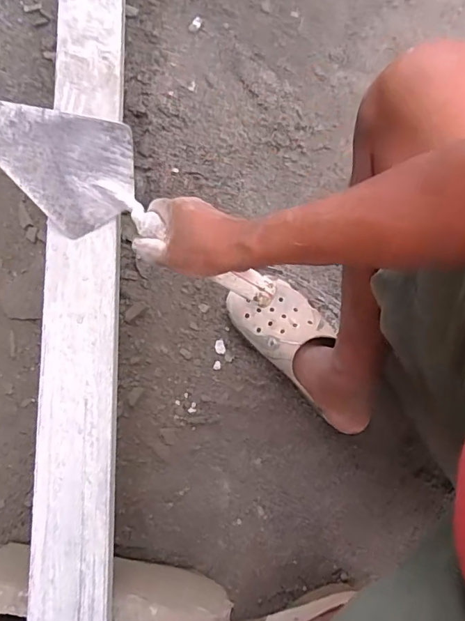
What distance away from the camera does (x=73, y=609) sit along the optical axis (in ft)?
1.420

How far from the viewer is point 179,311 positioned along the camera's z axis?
2.489ft

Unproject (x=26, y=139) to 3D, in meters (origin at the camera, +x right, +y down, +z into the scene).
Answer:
(-0.205, -0.167, 0.475)

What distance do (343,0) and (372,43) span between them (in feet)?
0.386

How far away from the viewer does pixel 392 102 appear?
1.456 ft

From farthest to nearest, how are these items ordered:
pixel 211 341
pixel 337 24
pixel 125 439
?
pixel 337 24
pixel 211 341
pixel 125 439

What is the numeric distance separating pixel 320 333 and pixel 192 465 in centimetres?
27.4

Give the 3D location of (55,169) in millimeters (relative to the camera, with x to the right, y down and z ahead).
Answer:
(-184, -143, 494)

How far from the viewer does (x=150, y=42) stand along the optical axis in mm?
899

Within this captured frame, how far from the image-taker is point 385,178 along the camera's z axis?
1.265 feet

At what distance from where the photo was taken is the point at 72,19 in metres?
0.607

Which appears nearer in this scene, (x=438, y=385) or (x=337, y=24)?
(x=438, y=385)

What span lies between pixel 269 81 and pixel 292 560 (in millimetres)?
799

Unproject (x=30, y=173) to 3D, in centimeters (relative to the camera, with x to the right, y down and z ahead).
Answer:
(-20.8, -13.8, 48.9)

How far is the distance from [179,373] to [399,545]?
409 millimetres

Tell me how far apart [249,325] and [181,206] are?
0.296 m

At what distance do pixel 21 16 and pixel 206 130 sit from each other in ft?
1.329

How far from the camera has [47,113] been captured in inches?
18.51

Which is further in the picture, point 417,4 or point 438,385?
point 417,4

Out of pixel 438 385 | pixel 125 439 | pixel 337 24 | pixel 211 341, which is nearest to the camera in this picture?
pixel 438 385

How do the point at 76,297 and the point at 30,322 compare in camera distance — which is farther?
the point at 30,322

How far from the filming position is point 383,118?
45.3cm

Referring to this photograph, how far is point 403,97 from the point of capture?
1.465ft
